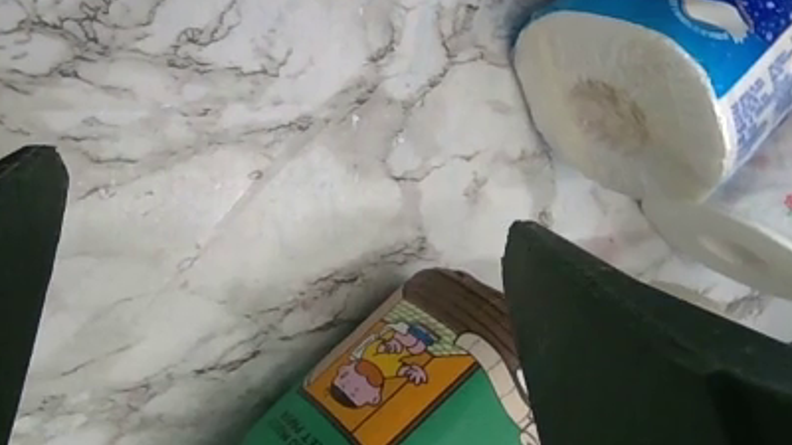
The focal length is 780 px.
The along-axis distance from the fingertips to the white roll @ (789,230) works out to 13.3 cm.
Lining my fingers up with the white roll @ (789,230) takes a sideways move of 25.1 cm to the right.
